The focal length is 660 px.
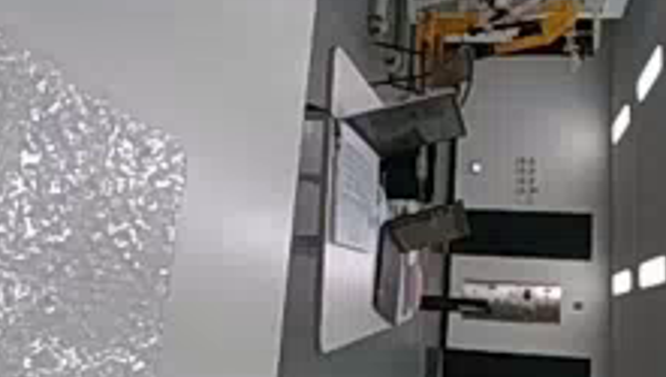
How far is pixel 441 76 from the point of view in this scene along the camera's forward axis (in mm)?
4616

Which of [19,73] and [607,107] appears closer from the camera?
[19,73]

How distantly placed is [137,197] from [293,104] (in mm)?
352

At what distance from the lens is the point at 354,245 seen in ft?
4.647

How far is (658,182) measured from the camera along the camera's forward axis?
6.772 m

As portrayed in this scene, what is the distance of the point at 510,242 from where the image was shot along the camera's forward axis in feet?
30.670

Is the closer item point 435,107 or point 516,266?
point 435,107

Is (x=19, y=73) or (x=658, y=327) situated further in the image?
(x=658, y=327)

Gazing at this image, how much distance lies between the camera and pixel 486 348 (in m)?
9.454

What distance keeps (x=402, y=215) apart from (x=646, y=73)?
6642mm

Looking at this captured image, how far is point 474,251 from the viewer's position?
373.02 inches

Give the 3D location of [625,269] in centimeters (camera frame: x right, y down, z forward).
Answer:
(374.7, 104.6, 809.2)

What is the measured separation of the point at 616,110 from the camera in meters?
8.939

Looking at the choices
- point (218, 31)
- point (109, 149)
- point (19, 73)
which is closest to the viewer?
point (19, 73)

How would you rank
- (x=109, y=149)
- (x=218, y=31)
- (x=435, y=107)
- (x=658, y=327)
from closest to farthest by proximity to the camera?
1. (x=109, y=149)
2. (x=218, y=31)
3. (x=435, y=107)
4. (x=658, y=327)

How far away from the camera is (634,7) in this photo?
8.023 m

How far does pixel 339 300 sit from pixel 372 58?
3.625 metres

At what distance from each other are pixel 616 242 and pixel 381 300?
7.932m

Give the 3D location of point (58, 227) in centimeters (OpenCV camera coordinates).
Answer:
(-12.6, 1.8, 31.6)

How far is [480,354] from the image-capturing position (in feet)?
31.071

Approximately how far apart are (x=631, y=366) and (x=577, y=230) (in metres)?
2.162

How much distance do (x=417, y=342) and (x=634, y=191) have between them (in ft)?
10.762

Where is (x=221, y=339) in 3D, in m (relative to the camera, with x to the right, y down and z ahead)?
(-0.089, 0.123, 0.545)
